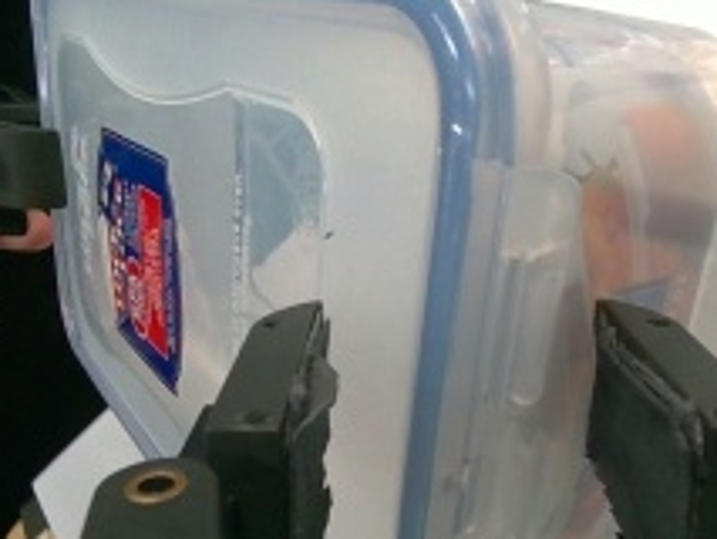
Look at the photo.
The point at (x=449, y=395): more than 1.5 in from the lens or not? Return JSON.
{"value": true}
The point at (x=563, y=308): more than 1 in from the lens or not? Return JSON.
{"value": true}
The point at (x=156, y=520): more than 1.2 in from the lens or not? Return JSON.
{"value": true}
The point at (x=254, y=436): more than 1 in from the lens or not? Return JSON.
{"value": true}
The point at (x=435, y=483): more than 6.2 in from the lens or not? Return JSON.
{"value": false}
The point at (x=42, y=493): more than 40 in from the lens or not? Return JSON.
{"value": false}
